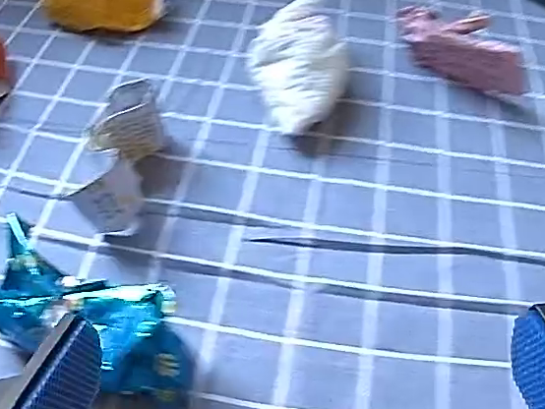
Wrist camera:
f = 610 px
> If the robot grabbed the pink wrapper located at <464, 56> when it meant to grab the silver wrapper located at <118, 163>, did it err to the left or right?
Right.
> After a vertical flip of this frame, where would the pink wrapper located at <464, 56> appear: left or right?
Right.
